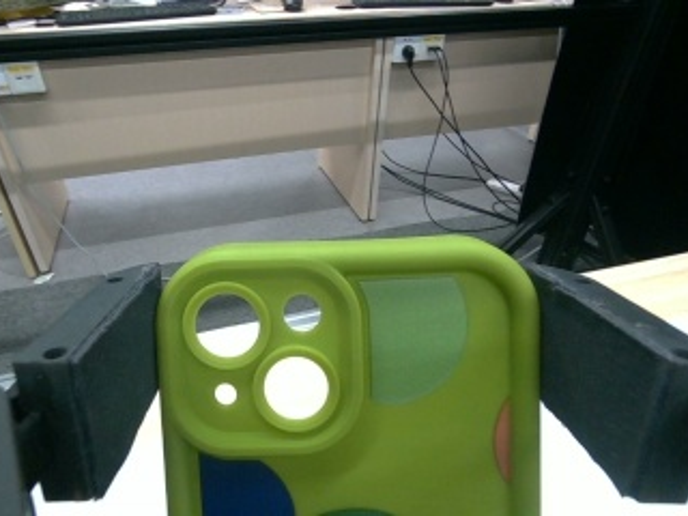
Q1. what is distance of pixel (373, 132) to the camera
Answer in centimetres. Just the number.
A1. 162

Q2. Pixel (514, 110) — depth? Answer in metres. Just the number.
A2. 1.74

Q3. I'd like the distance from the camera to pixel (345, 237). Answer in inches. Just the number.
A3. 68

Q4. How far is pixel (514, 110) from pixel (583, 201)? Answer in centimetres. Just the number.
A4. 52

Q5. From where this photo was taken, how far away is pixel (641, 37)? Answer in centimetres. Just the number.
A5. 114

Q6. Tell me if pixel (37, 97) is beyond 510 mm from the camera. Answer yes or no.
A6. yes

